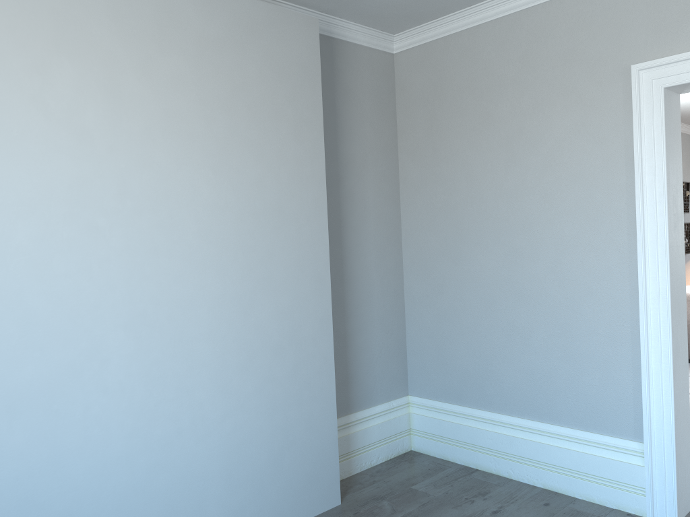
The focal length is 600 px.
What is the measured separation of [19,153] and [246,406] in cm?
145

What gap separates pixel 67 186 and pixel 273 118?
1.06 metres

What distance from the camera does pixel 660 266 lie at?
2.84 metres

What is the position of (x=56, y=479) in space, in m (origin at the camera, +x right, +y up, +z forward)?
(-1.07, -0.84, 2.23)

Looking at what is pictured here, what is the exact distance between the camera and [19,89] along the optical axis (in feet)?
7.09

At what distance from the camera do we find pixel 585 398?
3152mm

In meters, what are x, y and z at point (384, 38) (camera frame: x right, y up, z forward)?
(0.25, 1.40, 3.84)

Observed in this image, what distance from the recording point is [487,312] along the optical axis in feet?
11.7

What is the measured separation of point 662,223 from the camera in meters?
2.82

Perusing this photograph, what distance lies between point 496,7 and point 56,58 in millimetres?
2345

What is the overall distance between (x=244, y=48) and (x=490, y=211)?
65.3 inches

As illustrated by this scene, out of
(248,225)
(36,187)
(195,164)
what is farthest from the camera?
(248,225)

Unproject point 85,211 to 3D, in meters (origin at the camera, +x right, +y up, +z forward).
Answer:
(-1.00, 0.17, 2.32)

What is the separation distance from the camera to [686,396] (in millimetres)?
2958

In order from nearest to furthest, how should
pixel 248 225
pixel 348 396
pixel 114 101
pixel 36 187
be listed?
pixel 36 187 → pixel 114 101 → pixel 248 225 → pixel 348 396

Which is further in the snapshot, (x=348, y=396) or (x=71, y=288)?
(x=348, y=396)

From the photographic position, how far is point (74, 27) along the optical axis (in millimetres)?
2296

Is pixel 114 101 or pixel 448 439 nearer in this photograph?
pixel 114 101

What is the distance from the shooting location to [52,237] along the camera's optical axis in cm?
223

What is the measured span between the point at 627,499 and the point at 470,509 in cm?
77

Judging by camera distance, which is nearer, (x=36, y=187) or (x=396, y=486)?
(x=36, y=187)

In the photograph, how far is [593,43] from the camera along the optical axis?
3030 mm

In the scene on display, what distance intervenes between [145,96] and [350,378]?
204 cm
